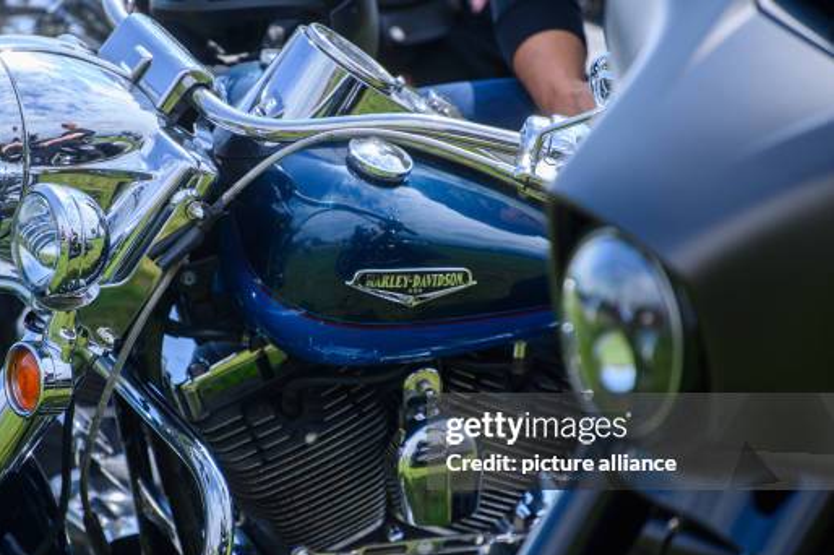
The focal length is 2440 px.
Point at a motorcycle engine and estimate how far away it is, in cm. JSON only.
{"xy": [335, 437], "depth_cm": 290.2}
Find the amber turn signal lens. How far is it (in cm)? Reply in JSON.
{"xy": [23, 378], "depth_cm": 272.7}
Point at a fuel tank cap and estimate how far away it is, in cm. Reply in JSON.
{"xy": [378, 159], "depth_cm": 279.5}
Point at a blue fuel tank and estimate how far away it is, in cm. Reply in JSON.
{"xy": [386, 262], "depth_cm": 277.7}
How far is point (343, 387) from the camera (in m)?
2.887
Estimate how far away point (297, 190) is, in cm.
279.4
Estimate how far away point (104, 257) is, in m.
2.620
